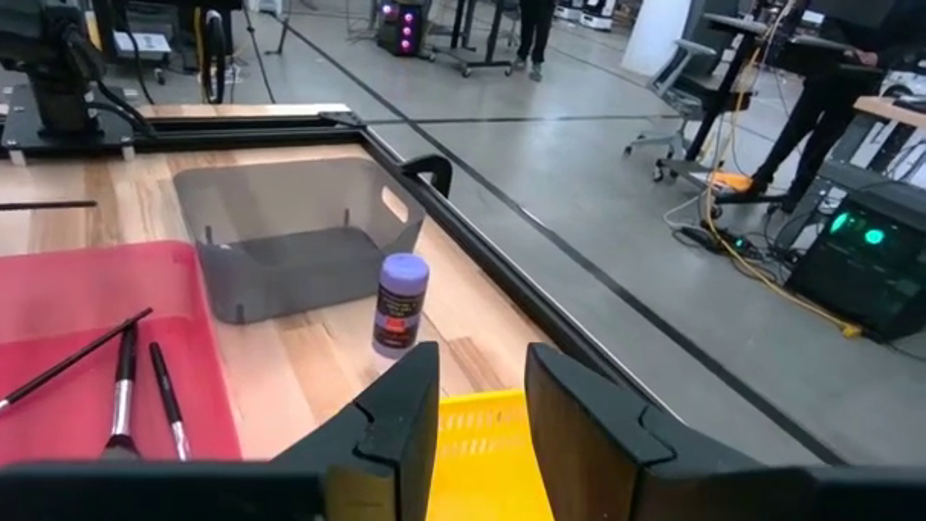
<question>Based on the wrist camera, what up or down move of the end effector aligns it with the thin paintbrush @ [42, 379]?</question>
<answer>Down by 12.2 centimeters.</answer>
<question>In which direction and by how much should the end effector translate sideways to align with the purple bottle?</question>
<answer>Left by 3.3 centimeters.</answer>
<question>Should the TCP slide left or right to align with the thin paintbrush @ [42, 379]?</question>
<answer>Left.</answer>
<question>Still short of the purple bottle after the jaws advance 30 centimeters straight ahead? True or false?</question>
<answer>False.</answer>
